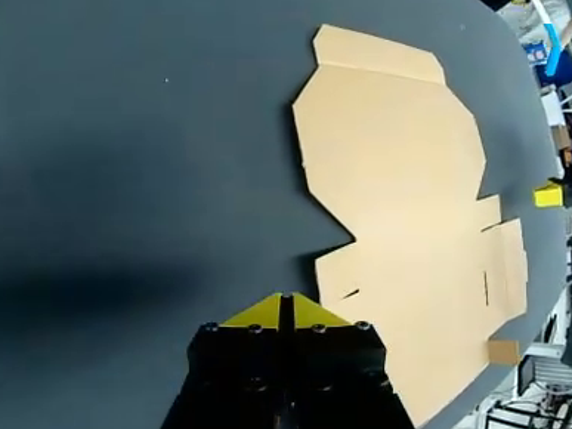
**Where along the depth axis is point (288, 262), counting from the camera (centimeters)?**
approximately 20.0cm

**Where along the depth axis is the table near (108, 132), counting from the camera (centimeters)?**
approximately 15.6cm

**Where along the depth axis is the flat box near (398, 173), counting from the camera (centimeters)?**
approximately 25.0cm

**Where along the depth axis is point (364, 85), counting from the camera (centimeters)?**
approximately 24.3cm

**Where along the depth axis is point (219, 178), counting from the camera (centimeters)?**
approximately 18.5cm

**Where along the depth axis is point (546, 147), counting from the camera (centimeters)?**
approximately 49.1cm

